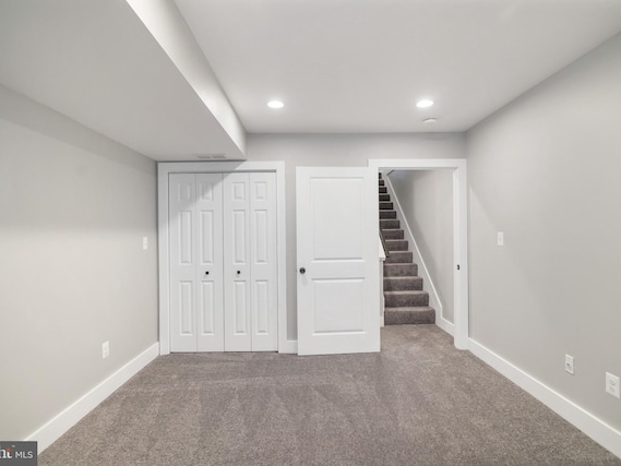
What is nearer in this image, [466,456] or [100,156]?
[466,456]

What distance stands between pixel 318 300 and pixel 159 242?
68.7 inches

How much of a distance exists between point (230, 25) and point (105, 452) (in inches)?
95.3

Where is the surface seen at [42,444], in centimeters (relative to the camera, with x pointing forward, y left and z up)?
(171, 152, -120)

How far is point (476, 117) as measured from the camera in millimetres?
2774

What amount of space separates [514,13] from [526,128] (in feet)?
3.61

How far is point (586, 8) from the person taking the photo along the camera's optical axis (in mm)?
1425

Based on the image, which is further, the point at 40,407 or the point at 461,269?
the point at 461,269

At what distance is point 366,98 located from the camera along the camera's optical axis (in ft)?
7.69

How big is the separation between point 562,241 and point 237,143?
8.31ft

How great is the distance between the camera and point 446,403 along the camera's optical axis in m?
2.13

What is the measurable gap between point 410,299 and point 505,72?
115 inches

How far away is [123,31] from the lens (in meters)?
1.07

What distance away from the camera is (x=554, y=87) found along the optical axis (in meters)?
2.03

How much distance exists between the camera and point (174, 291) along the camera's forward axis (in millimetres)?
3135

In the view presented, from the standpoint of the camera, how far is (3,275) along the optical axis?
1.53 meters

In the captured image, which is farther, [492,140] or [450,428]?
[492,140]

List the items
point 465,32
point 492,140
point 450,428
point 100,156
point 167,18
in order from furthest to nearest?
point 492,140, point 100,156, point 450,428, point 465,32, point 167,18

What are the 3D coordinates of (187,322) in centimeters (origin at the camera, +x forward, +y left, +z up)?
(314, 129, -94)

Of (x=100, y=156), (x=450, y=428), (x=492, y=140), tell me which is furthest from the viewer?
(x=492, y=140)

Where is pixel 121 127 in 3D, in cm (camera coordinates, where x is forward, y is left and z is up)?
(208, 131, 74)

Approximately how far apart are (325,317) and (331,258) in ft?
1.99

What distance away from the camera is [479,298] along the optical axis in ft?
9.61
